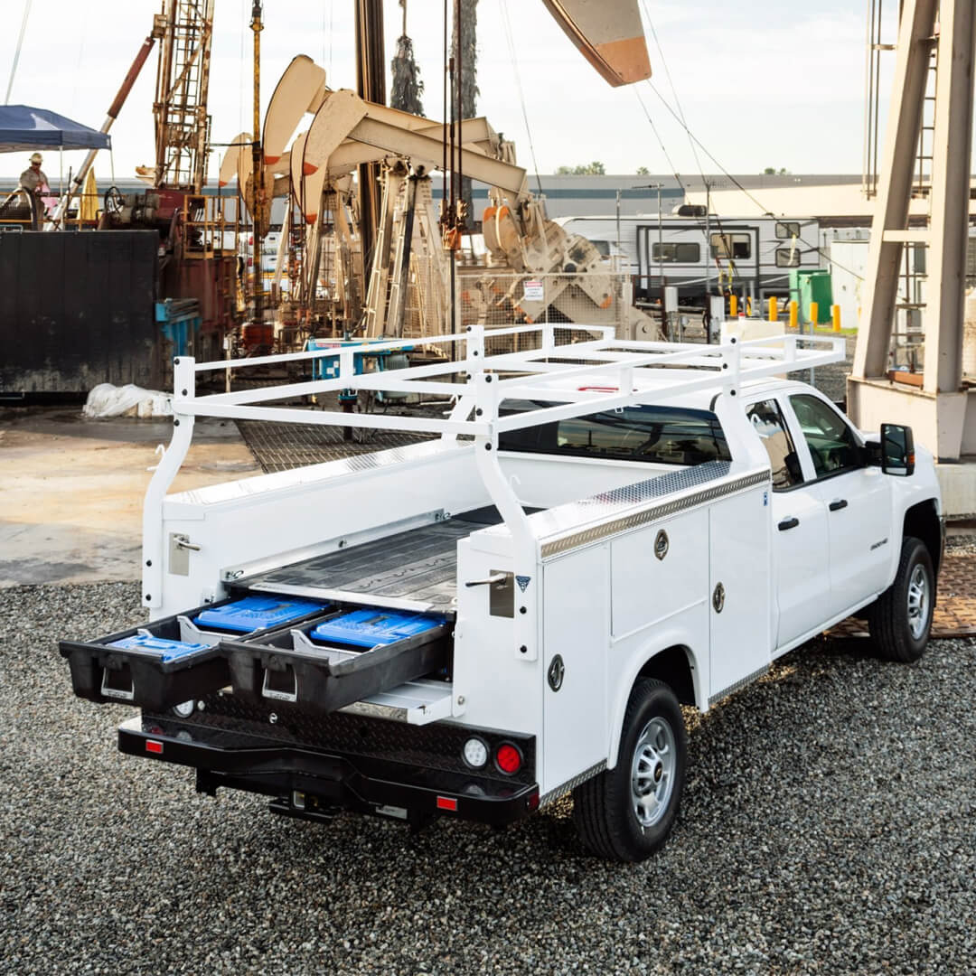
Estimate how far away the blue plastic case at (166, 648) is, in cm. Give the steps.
Edge pixels: (107, 645), (211, 647)
True size ≈ 36.7 cm
Apparent size = √((211 - 107)² + (647 - 645)²) = 104 px
Focal length ≈ 1370 px
Depth = focal length × true size / apparent size = 1370 × 36.7 / 104 = 483.5 cm
